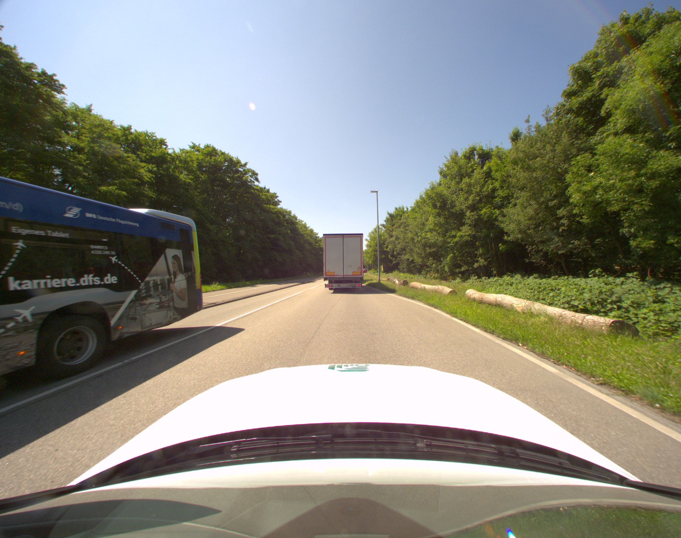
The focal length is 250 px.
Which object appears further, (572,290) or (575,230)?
(575,230)

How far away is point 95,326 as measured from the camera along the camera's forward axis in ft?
14.3

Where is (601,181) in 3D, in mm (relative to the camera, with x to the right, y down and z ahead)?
(7319, -2420, 7287)

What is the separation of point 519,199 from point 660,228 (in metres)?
6.04

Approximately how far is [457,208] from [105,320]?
737 inches

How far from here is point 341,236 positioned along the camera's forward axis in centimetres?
1589

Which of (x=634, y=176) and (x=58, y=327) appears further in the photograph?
(x=634, y=176)

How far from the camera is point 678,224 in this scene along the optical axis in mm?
6395

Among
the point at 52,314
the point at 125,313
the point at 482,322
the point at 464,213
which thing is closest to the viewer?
the point at 52,314

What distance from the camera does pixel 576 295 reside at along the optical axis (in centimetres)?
707

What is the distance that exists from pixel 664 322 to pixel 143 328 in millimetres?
10907

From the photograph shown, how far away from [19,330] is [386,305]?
9239mm

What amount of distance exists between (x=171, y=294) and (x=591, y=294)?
1066 centimetres

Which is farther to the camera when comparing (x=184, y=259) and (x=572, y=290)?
(x=572, y=290)

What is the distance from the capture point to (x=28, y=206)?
364 centimetres

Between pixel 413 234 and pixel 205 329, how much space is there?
85.5ft

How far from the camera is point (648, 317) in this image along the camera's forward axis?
17.0 feet

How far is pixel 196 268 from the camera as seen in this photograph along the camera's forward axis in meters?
7.22

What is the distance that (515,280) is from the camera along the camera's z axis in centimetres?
1323

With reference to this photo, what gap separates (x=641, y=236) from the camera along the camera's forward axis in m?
6.84

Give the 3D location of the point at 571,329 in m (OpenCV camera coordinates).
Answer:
(4.67, 1.26, 5.26)

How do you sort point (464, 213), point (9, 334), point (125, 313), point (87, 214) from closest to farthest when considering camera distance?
point (9, 334) < point (87, 214) < point (125, 313) < point (464, 213)

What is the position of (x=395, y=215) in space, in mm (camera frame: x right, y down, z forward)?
(10749, -11018, 54812)
